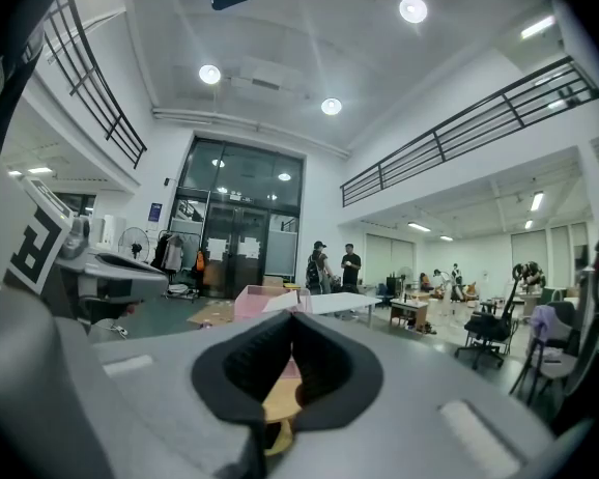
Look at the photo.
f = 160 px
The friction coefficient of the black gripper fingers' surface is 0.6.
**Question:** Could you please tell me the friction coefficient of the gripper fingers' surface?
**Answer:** The friction coefficient of the gripper fingers' surface is 0.6.

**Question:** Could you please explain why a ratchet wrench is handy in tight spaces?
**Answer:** It can turn a fastener with short back-and-forth strokes without being lifted off and repositioned.

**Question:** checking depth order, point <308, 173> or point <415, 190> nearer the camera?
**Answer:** point <415, 190>

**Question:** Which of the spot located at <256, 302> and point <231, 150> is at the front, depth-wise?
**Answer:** the spot located at <256, 302>

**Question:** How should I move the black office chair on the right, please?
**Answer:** Roll it gently, holding the backrest

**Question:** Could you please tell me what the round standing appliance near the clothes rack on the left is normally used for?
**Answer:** It is a fan, normally used to move air and keep people cool.

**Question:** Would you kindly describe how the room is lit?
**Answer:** Bright white ceiling lights

